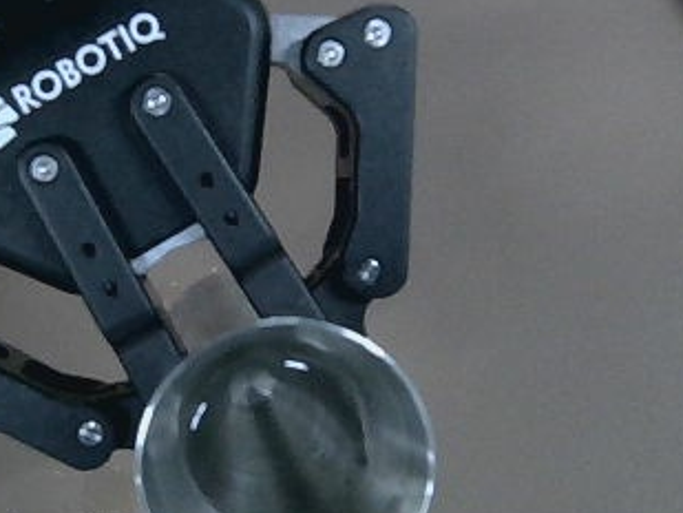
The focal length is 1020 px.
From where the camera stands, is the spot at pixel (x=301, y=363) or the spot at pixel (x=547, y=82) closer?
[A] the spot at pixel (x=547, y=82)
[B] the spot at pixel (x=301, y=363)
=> [B]
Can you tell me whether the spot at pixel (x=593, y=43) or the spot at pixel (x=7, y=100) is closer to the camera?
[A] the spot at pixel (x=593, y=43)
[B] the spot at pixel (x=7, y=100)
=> [B]
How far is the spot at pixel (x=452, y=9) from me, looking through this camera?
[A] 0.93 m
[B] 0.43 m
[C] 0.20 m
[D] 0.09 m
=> [B]
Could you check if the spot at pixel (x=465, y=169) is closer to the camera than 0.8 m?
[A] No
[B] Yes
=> [B]
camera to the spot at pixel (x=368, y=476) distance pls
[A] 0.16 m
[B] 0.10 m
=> [A]
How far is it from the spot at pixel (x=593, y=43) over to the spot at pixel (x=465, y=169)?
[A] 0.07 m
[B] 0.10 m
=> [A]
